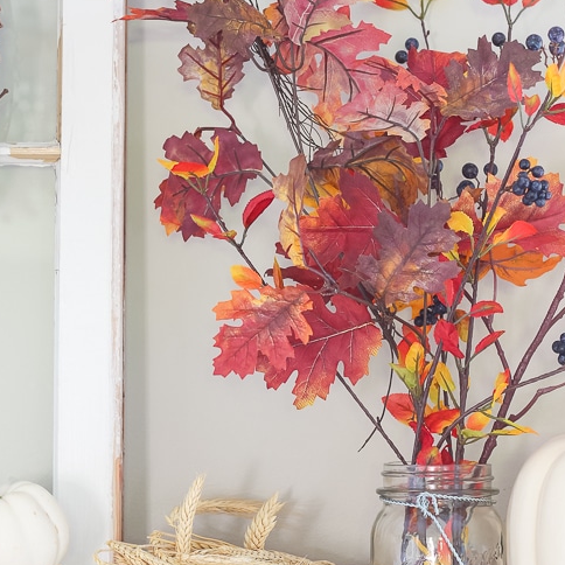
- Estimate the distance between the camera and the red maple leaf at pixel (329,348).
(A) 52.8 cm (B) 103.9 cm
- (B)
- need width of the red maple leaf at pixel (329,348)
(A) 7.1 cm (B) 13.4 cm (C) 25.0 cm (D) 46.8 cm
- (A)
